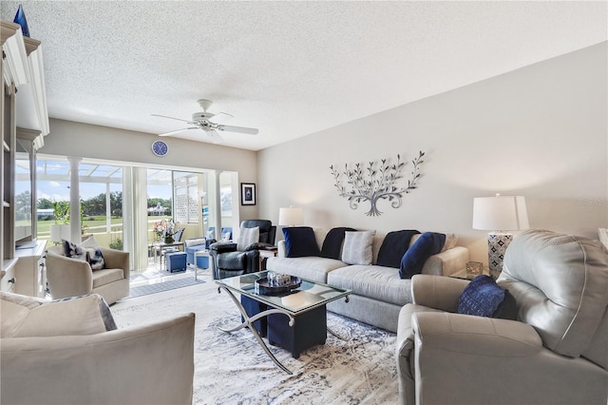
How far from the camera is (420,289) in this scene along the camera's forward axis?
1.99m

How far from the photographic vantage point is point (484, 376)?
123 centimetres

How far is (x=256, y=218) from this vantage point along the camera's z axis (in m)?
5.93

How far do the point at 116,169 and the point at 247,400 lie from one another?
559cm

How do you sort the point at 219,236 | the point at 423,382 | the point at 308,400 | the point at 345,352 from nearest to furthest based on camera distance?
the point at 423,382
the point at 308,400
the point at 345,352
the point at 219,236

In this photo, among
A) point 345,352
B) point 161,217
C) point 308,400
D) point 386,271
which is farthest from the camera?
point 161,217

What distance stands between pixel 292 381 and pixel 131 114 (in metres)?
3.69

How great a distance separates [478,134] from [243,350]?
126 inches

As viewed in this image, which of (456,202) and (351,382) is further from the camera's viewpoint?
(456,202)

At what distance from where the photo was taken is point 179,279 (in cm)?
484

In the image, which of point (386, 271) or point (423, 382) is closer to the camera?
point (423, 382)

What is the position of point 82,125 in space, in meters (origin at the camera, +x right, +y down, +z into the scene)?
(-3.19, -1.10, 3.89)

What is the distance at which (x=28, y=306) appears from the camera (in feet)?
3.14

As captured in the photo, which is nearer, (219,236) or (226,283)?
(226,283)

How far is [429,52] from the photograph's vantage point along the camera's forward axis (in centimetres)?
233

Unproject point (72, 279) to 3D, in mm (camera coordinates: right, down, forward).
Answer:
(-2577, 862, 3020)

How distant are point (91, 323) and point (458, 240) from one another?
3.31 m

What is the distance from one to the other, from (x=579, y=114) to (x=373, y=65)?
6.04ft

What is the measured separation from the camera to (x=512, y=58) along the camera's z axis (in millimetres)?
2467

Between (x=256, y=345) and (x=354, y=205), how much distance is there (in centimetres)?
242

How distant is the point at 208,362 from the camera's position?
6.97 ft

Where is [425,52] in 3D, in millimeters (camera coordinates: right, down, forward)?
(1038, -1283, 2324)

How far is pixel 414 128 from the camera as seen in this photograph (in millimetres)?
3449
